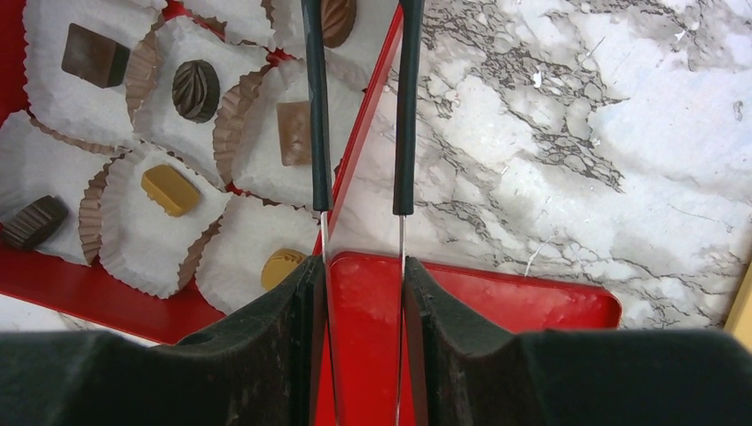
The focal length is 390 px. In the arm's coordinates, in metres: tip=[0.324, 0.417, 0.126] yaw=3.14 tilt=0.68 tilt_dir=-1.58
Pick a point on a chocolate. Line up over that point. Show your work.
Chocolate: pixel (95, 57)
Going straight down, the gripper lands at: (371, 214)
Offset right in the picture ≈ -0.150 m
Offset up in the picture ≈ 0.095 m
Picture right, in the arm's axes = (cos(yaw), sin(yaw)) = (cos(3.14), sin(3.14)) = (-1.000, 0.002)
Picture up, in the arm's axes = (-sin(yaw), cos(yaw)) = (-0.002, -1.000)
Move = offset right × picture right + offset up × picture up = -0.150 × (-1.000, 0.002) + 0.095 × (-0.002, -1.000) = (0.150, -0.095) m
New position = tip + move = (0.324, 0.417) + (0.150, -0.095) = (0.474, 0.322) m
Length of the move = √(0.150² + (-0.095)²) = 0.178 m
Lined up before moving (within 0.02 m)? 0.178 ≥ 0.02, so no
